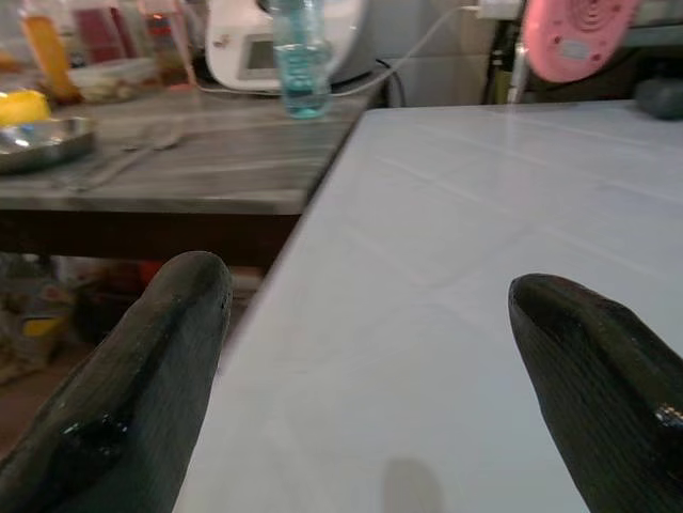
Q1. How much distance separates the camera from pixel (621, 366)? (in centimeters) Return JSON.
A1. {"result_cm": 6.5}

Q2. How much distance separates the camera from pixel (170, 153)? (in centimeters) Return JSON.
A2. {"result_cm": 51.2}

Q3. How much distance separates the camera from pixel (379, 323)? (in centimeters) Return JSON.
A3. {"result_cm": 22.1}

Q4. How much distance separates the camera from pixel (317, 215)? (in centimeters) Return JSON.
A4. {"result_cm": 34.1}

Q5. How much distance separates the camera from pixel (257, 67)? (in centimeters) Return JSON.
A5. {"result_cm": 73.1}

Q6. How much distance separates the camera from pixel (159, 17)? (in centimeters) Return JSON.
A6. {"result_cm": 85.1}

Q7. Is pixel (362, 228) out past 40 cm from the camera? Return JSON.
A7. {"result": false}

